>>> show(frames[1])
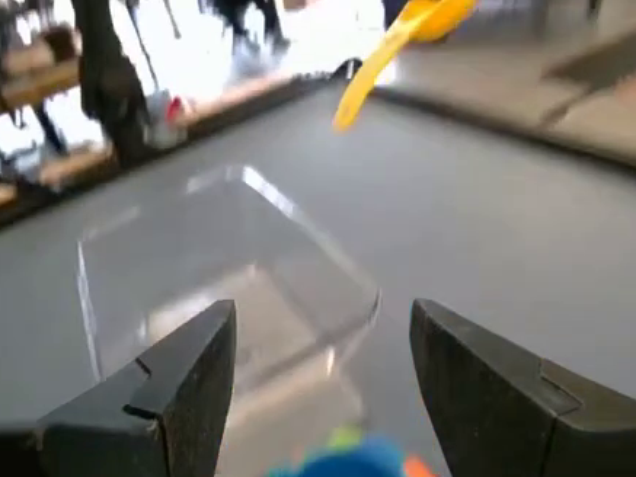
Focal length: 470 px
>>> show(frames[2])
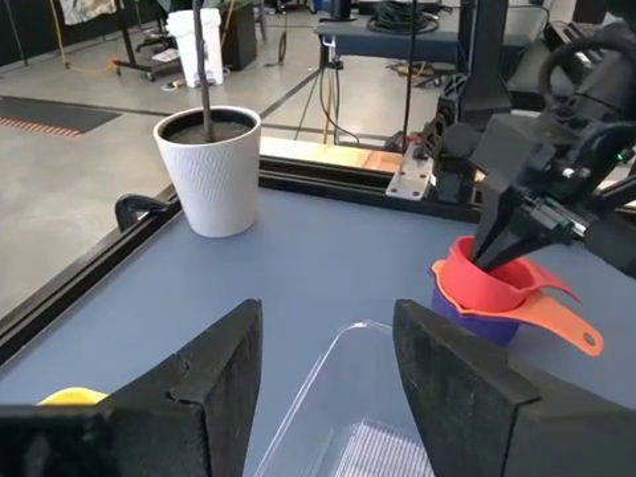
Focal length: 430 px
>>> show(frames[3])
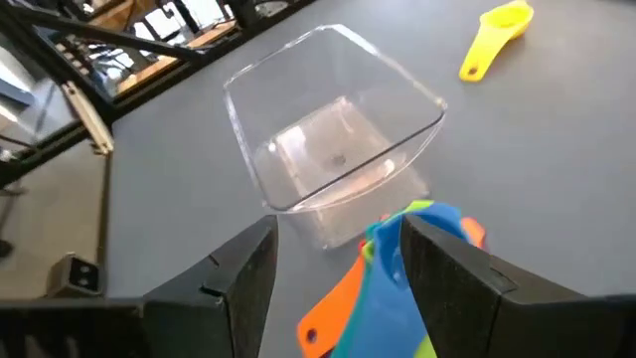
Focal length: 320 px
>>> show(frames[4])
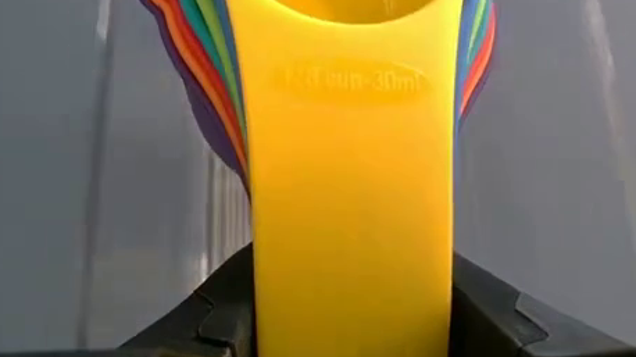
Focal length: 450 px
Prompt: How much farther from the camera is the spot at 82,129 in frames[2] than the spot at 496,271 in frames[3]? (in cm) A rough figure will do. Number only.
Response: 315

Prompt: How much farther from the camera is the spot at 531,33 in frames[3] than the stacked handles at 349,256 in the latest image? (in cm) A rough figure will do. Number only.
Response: 32

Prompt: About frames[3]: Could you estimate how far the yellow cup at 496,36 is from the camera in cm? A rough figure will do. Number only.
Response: 39

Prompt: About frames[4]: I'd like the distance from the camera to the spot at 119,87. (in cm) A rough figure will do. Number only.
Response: 25

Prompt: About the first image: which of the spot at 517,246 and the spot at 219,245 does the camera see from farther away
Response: spot at 219,245

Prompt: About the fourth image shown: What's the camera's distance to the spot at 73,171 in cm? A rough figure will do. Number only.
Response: 23

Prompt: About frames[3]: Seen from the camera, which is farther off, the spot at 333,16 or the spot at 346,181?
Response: spot at 333,16

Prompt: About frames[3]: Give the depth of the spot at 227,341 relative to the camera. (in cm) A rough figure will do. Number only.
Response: 6

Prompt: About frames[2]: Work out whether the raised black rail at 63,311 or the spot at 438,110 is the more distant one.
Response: spot at 438,110

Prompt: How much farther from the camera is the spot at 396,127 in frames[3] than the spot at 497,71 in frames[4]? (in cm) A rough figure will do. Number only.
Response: 12

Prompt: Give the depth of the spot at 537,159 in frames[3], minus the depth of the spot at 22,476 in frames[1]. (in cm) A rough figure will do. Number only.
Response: 26

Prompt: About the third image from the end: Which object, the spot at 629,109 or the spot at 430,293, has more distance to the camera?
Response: spot at 430,293

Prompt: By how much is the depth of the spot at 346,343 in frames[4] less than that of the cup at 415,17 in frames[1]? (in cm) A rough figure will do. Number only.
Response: 24

